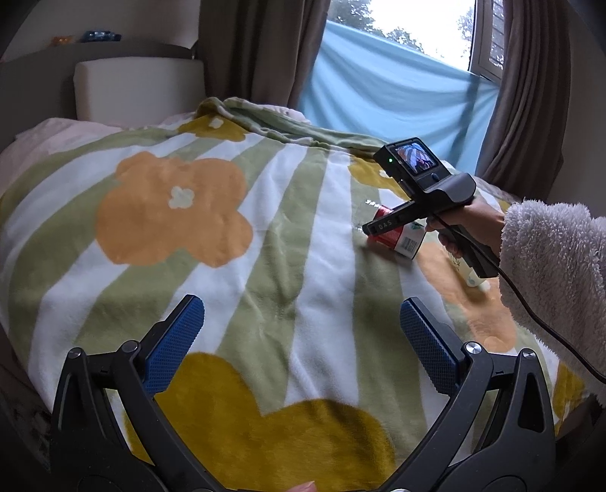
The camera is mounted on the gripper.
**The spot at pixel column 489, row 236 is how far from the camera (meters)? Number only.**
0.178

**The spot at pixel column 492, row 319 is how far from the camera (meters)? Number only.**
0.284

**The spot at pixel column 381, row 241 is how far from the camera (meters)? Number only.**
0.385

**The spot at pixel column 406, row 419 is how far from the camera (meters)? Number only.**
0.160

